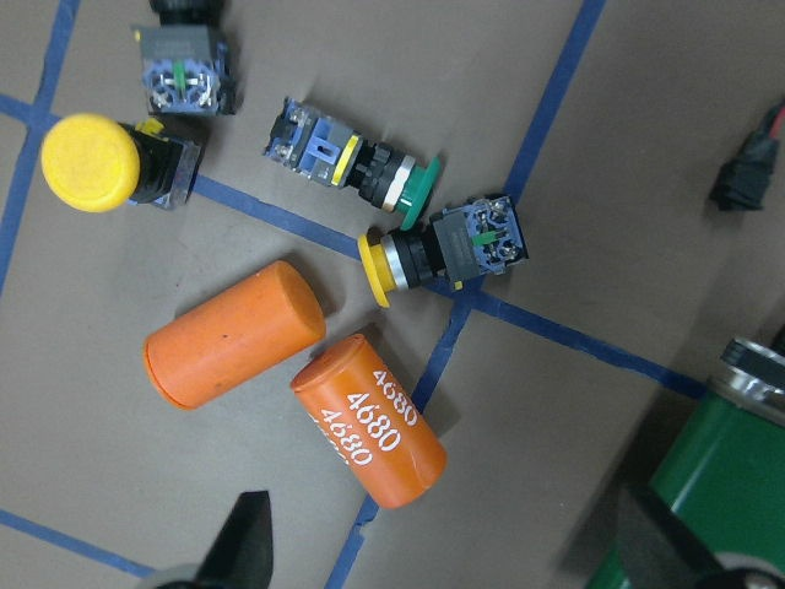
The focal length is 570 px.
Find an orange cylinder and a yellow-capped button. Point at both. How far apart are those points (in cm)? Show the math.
Orange cylinder: at (350, 393), depth ~ 27.6 cm
Yellow-capped button: at (88, 152), depth ~ 22.0 cm
Gap across the image ~ 14.1 cm
Depth gap = 27.6 - 22.0 = 5.6 cm
Distance = sqrt(gap across the image**2 + depth gap**2) = sqrt(14.1**2 + 5.6**2) = 15.2 cm
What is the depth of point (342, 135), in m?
0.257
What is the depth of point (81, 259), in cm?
30.8
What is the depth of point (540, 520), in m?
0.335
